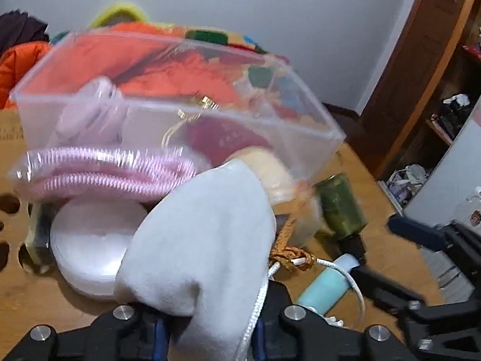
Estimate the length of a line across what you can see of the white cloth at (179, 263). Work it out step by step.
Real size: about 4.8 cm
Opposite edges: (128, 248), (266, 289)
Size in pixels = sqrt((266 - 128)^2 + (289 - 248)^2) = 144 px
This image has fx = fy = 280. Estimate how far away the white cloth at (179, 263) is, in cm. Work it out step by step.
Distance = focal length * real size / size in pixels = 280 * 4.8 / 144 = 9.3 cm
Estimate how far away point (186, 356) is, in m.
0.084
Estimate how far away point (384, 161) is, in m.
1.407
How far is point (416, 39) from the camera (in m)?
1.571
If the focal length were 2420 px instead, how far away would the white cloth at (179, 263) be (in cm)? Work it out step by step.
Distance = focal length * real size / size in pixels = 2420 * 4.8 / 144 = 80.7 cm
